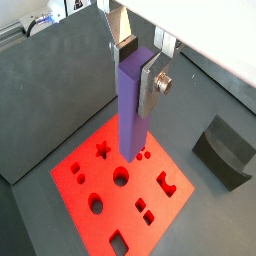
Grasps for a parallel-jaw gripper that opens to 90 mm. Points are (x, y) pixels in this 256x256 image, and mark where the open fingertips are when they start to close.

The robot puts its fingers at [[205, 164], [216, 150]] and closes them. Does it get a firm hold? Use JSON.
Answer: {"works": true}

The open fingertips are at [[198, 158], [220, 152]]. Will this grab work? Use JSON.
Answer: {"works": true}

